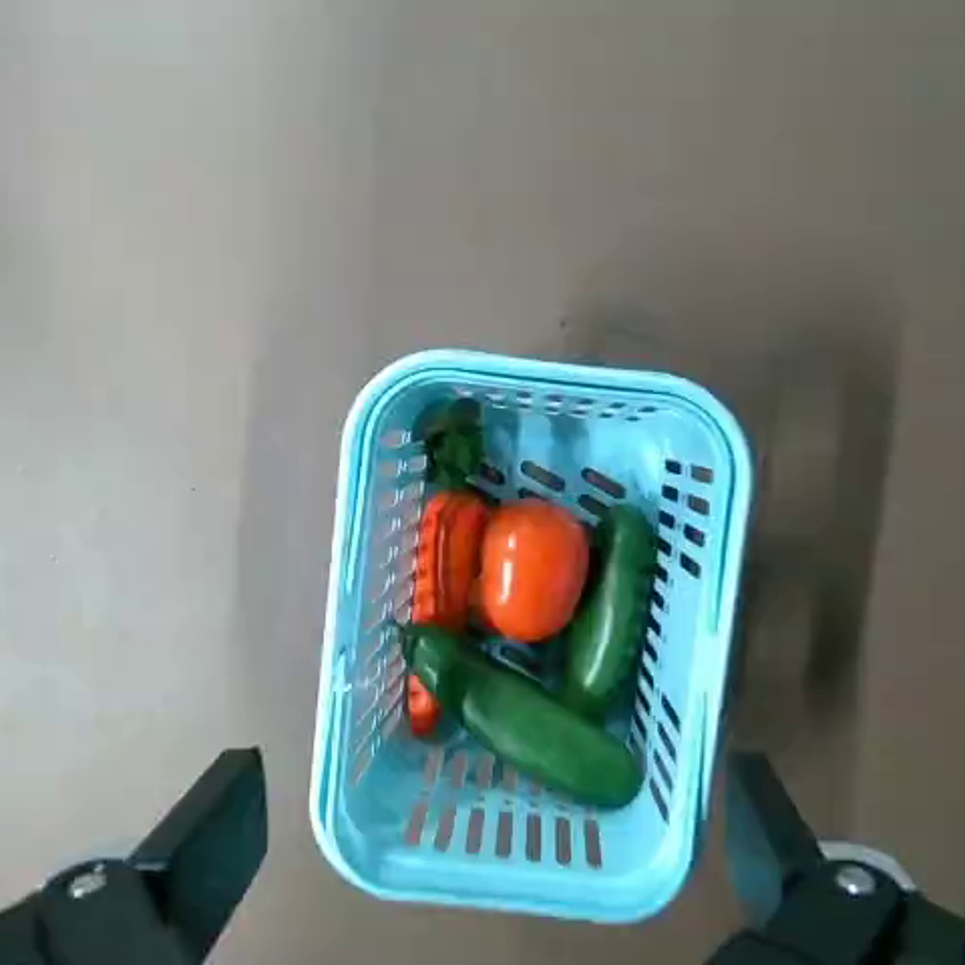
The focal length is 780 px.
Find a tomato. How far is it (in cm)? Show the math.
Location: (535, 567)
Edge pixels: (527, 641), (539, 501)
Size in the image = √((539 - 527)² + (641 - 501)²) = 141 px
Physical size ≈ 8.5 cm
Depth = focal length · physical size / size in the image = 780 · 8.5 / 141 = 47.0 cm
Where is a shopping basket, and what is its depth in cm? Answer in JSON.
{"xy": [702, 602], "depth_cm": 39.9}
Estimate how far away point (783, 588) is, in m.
0.536
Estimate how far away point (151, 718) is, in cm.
54.1
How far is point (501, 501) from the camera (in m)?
0.529
